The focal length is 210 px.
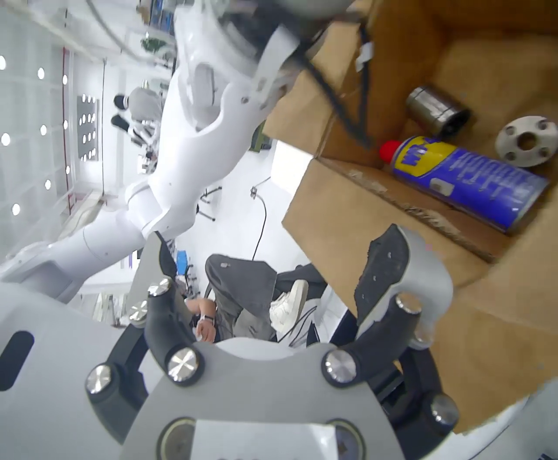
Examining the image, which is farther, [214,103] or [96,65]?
[96,65]

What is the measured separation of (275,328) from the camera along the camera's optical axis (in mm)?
764

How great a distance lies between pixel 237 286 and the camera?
874 mm

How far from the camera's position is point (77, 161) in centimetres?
524.7

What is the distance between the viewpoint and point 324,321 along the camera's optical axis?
2.537 ft

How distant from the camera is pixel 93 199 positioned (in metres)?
5.45

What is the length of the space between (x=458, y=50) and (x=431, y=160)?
181 millimetres

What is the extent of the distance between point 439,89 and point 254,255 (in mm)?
1931

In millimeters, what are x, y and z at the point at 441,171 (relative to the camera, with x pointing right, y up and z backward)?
(204, 62, -235)

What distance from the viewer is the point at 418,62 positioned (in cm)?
27.3

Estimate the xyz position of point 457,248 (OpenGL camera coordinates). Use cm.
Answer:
(14.7, -2.0, -15.6)

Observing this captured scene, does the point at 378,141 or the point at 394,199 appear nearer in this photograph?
the point at 394,199

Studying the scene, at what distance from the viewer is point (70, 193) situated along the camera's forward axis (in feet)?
17.51

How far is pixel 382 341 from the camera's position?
0.199 feet

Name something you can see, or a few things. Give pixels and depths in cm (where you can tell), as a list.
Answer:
- box [331,210]: 26.8 cm
- spray can [465,187]: 21.5 cm
- cylinder [437,108]: 25.6 cm
- round flange [526,142]

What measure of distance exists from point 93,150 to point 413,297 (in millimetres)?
7292

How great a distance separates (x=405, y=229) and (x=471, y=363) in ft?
0.49

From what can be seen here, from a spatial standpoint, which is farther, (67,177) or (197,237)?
(67,177)
